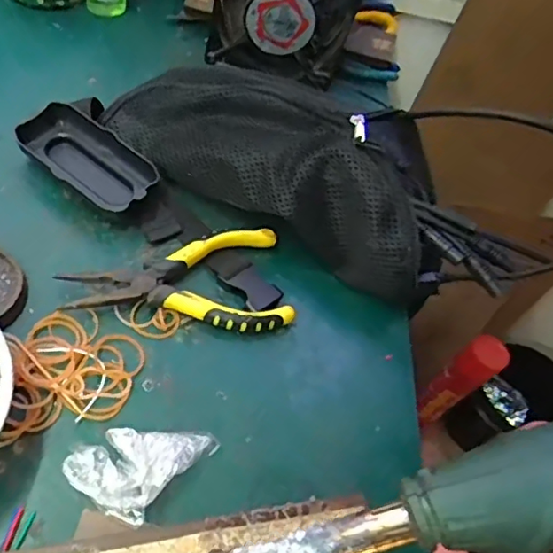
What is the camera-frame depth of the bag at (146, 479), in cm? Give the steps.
Edges: (120, 521), (209, 433)
Physical size across the line of sight ≈ 6.7 cm
Apparent size = √((209 − 120)² + (521 − 433)²) = 125 px
Focal length ≈ 550 px
Depth = focal length × physical size / apparent size = 550 × 6.7 / 125 = 29.5 cm
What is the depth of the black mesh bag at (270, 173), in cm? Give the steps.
Edges: (116, 99), (435, 287)
Physical size across the line of sight ≈ 26.7 cm
Apparent size = √((435 − 116)² + (287 − 99)²) = 370 px
Depth = focal length × physical size / apparent size = 550 × 26.7 / 370 = 39.7 cm
